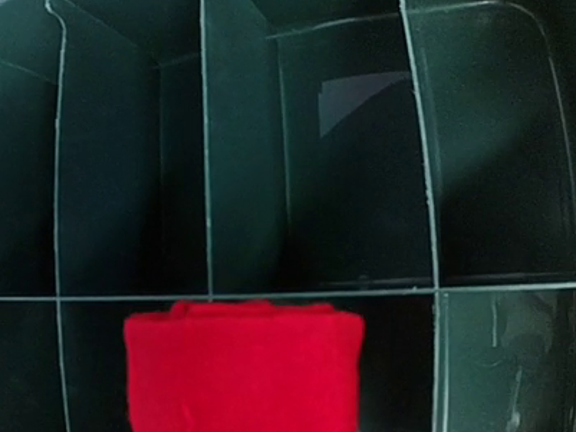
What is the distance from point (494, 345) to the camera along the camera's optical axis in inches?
6.44

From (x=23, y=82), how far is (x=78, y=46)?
0.060 m

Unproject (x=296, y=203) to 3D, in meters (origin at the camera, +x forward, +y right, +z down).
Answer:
(0.195, 0.003, -0.005)

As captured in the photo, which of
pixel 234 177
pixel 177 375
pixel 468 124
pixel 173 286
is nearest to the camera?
pixel 177 375

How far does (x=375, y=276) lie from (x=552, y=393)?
0.264 ft

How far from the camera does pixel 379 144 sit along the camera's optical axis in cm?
18.5

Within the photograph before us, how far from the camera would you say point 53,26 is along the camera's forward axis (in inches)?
7.00

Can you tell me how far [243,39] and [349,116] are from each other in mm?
51

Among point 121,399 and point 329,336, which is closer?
point 329,336

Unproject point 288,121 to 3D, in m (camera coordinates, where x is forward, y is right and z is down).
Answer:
(0.199, 0.000, -0.039)

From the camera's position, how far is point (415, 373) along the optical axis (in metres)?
0.172

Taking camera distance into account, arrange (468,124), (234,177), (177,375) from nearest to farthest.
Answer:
(177,375) → (234,177) → (468,124)

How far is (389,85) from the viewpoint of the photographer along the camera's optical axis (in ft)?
0.609

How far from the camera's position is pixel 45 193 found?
8.60 inches

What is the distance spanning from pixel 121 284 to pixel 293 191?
0.253 ft

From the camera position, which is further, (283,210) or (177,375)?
(283,210)

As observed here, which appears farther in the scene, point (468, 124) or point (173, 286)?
point (173, 286)

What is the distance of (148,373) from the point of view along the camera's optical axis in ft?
0.233

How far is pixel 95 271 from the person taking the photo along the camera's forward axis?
6.68 inches

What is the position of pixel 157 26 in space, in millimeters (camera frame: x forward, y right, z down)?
(192, -53, -80)

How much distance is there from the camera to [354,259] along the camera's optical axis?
0.185m

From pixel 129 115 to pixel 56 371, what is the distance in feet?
0.411

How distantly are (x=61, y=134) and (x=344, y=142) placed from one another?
0.105 meters
